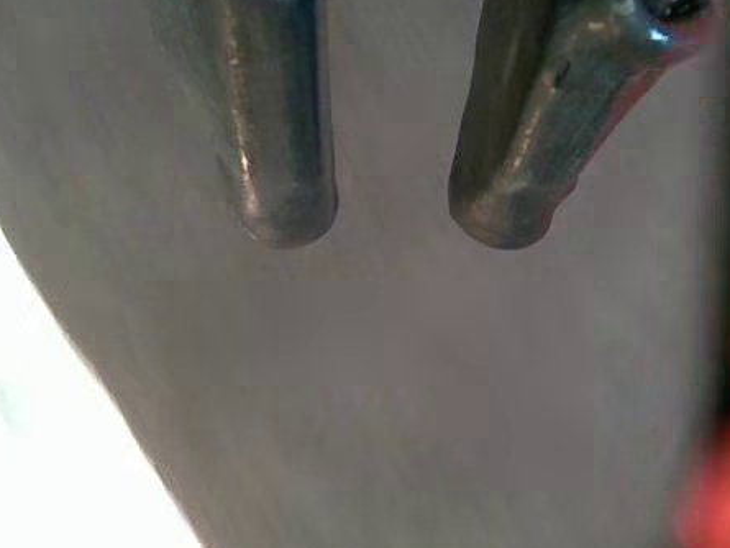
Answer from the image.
Relative to the camera, pixel (9, 89) sits at a depth of 19 cm.
The distance between the lens and pixel (46, 140) is 20 cm.
Pixel (263, 394) has a depth from the camera of 25 cm.
Of pixel (86, 347) and pixel (284, 517), the camera is closer to pixel (86, 347).
The camera is separated from pixel (310, 307) by 23 cm.
